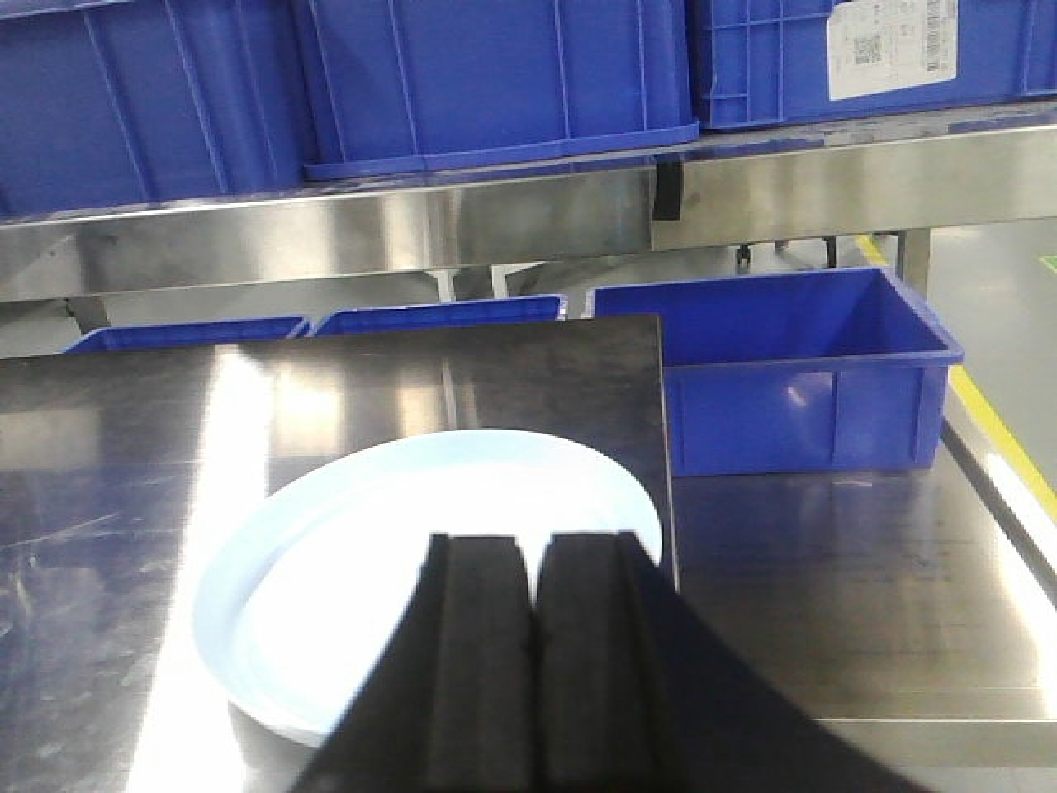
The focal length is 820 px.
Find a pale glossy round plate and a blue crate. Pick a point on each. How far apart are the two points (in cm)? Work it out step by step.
Pale glossy round plate: pixel (303, 595), depth: about 34.7 cm
Blue crate: pixel (798, 370), depth: about 105.3 cm
Gap across the image: about 44.7 cm
Depth gap = 105.3 - 34.7 = 70.6 cm
Distance = sqrt(gap across the image^2 + depth gap^2) = sqrt(44.7^2 + 70.6^2) = 83.6 cm
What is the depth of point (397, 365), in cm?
56.5
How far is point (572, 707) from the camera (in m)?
0.084
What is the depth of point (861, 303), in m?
1.232
